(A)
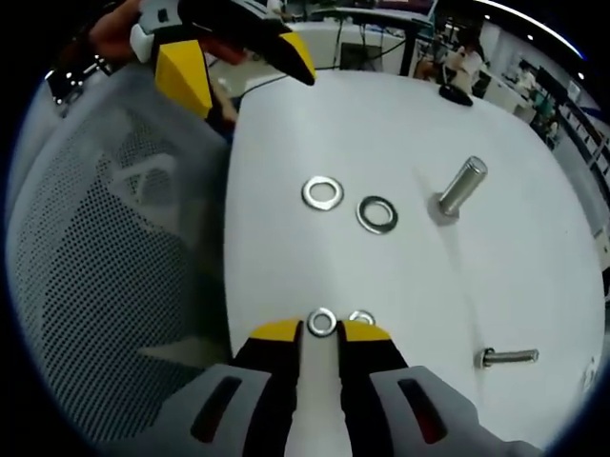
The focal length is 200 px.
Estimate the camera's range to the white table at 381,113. 24.0 centimeters
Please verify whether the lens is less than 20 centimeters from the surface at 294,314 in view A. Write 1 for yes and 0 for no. 1
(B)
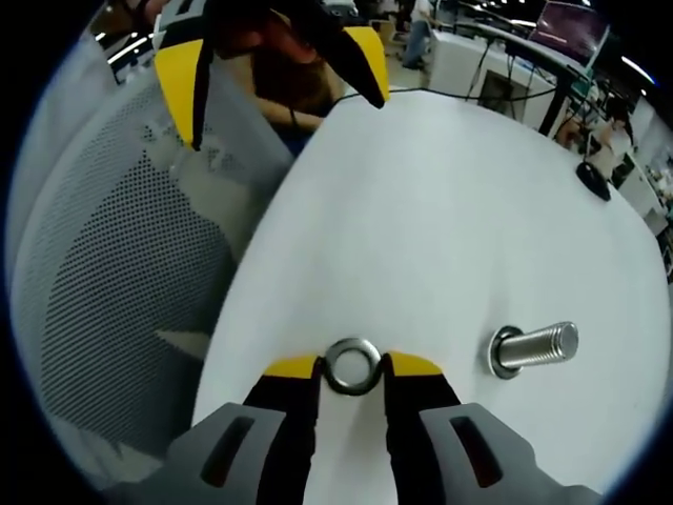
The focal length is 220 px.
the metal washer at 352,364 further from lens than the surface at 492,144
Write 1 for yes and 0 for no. 0
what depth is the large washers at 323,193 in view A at 17.1 centimeters
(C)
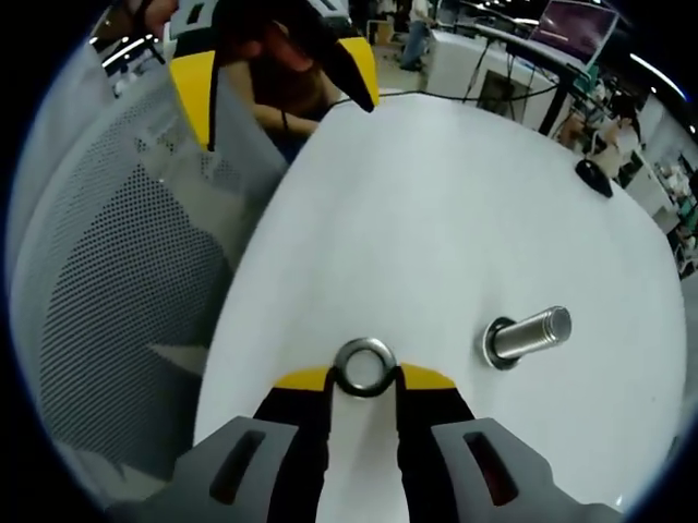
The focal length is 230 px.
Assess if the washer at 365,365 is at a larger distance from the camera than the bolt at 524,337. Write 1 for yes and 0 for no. 1
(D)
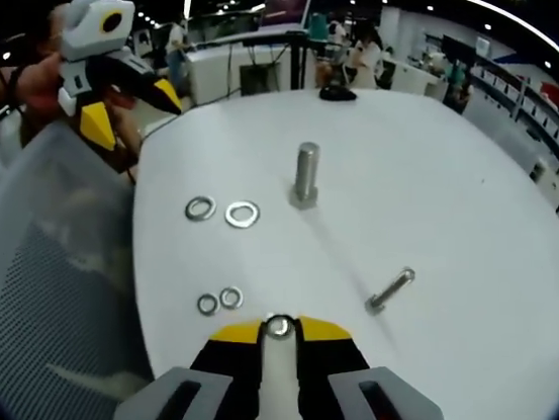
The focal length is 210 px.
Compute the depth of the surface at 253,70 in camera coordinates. 214.1 centimeters
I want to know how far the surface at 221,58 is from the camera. 166.9 centimeters
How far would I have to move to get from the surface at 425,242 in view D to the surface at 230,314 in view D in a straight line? 20.9 centimeters
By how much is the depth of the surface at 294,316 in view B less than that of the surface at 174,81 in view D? 290.3 centimeters
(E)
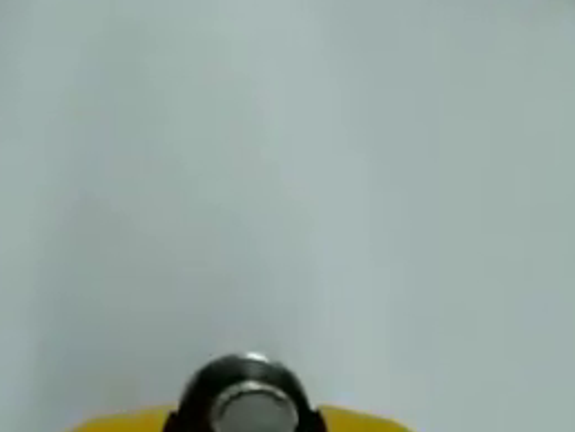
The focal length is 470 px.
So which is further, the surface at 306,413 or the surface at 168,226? The surface at 168,226
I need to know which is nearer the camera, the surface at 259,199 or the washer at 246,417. The washer at 246,417
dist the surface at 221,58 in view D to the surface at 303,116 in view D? 192.6 centimeters
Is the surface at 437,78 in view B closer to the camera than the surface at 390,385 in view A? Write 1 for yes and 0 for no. 0
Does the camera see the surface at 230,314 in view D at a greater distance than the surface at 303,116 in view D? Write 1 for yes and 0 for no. 0
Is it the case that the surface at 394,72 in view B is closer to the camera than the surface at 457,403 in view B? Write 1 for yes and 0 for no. 0
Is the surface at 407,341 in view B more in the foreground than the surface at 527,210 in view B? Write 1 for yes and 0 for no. 1
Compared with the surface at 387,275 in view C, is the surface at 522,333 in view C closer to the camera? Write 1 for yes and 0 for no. 1
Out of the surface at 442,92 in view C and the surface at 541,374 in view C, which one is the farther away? The surface at 442,92 in view C
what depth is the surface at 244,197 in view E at 18.2 centimeters
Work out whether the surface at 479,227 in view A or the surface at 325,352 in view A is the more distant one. The surface at 479,227 in view A
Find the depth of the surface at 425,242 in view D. 19.5 centimeters
